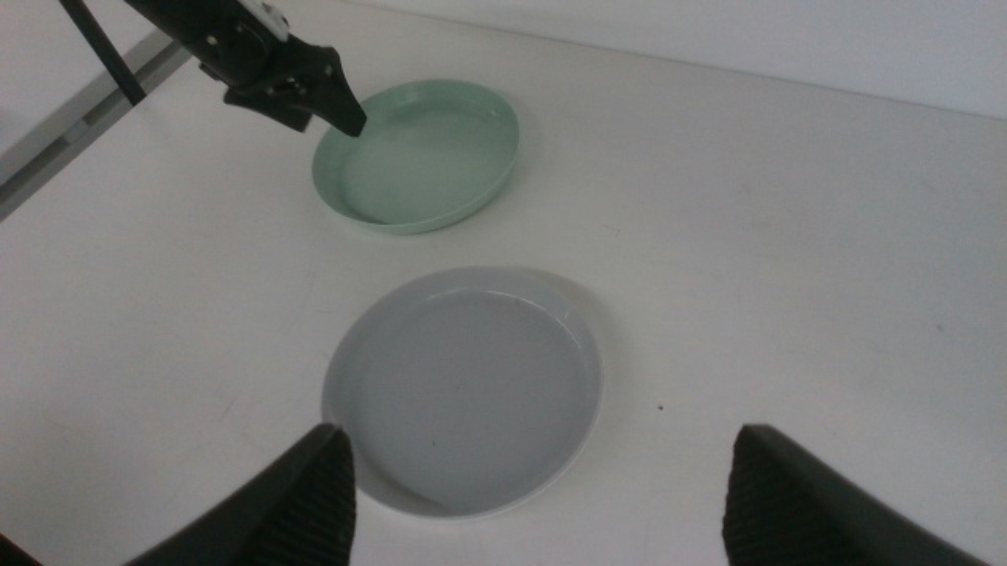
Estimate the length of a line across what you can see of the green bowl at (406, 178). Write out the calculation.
Physical size ≈ 18.2 cm
Opposite edges: (319, 190), (517, 124)
Size in pixels = sqrt((517 - 319)^2 + (190 - 124)^2) = 209 px
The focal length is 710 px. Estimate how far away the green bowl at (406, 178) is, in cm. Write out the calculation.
Distance = focal length * physical size / size in pixels = 710 * 18.2 / 209 = 61.8 cm
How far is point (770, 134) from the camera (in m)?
0.579
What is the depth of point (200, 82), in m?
0.779
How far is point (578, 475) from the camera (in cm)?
42.8
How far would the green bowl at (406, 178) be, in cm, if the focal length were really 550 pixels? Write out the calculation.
Distance = focal length * physical size / size in pixels = 550 * 18.2 / 209 = 47.9 cm
